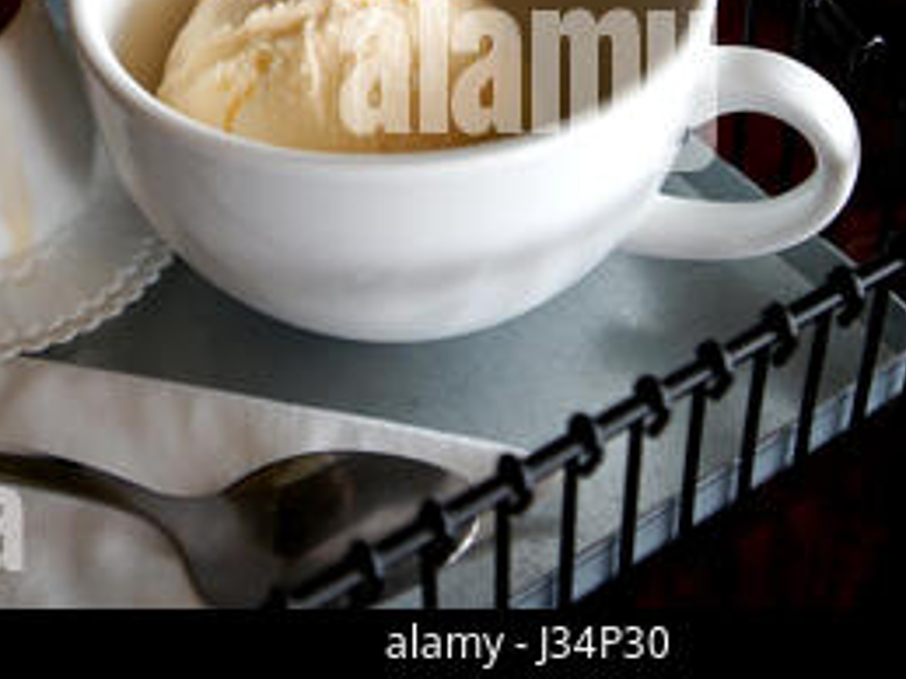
The white ceramic cup @ x=463, y=194 has a depth from the camera of 40.3 centimeters.
The breadth of the cup handle @ x=774, y=211 is about 2.6 centimeters.
